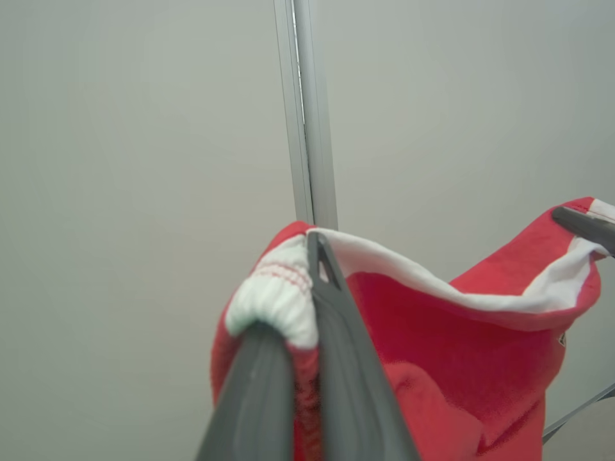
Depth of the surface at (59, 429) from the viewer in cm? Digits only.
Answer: 37.5
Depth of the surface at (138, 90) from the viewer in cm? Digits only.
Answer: 37.1
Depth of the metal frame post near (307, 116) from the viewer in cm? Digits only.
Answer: 45.9
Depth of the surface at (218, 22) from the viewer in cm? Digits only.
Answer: 39.8
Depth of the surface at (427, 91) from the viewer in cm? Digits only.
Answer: 53.0
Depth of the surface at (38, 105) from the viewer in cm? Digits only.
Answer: 33.5
